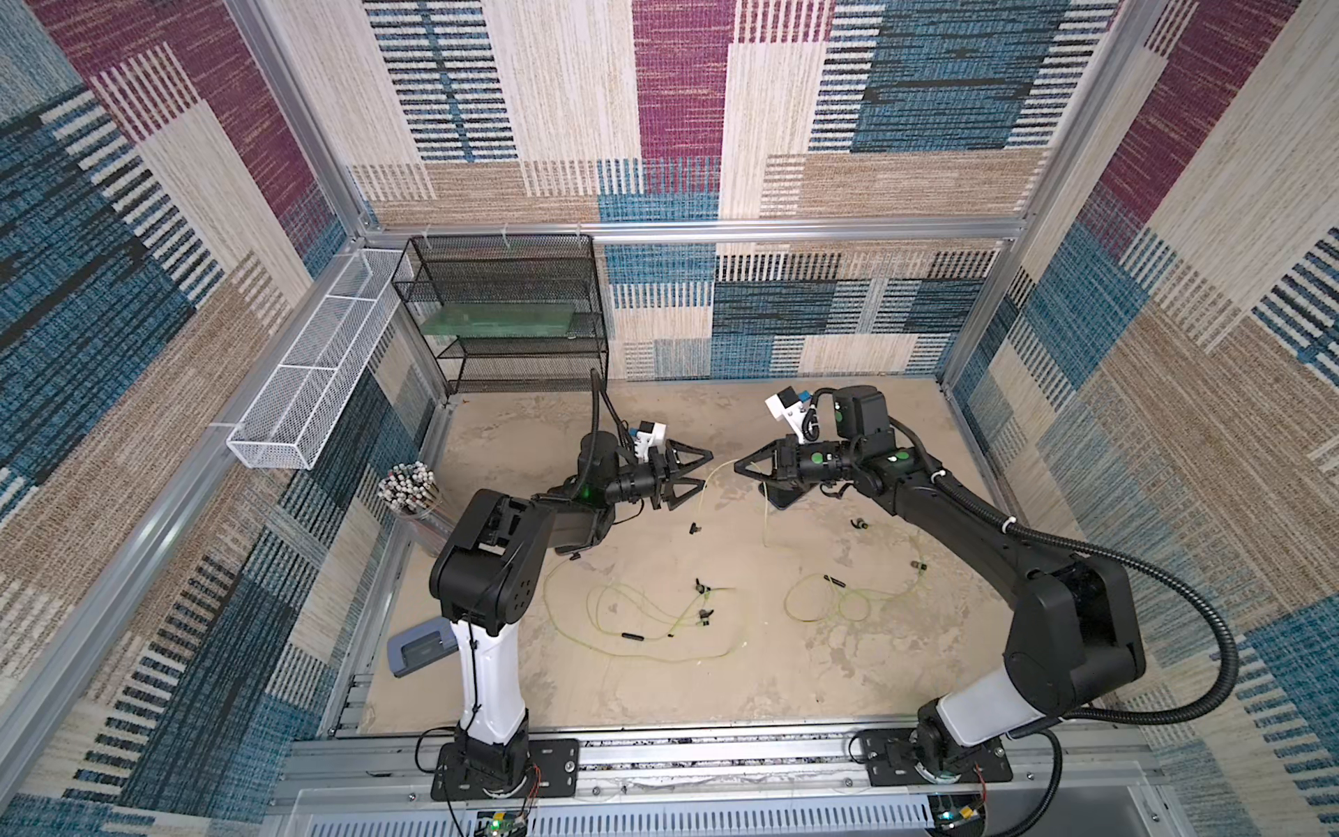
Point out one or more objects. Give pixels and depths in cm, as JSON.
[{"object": "green board on shelf", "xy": [460, 319], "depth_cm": 99.6}, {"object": "black wire mesh shelf", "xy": [518, 308], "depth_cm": 109.1}]
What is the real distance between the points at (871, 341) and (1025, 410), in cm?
33.9
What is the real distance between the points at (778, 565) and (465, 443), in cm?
69.6
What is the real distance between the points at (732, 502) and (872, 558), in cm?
27.4
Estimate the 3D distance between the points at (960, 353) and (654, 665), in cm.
94.6
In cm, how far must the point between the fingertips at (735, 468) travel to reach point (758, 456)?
4.2
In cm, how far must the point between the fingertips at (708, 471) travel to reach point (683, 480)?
5.7
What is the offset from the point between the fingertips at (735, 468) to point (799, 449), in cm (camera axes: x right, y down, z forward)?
8.4, -3.0, -5.3
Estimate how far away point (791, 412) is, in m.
0.779
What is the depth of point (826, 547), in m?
0.971
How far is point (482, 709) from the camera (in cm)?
60.8
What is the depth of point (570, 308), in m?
1.095
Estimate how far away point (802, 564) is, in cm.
95.1
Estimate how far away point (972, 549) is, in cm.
53.4
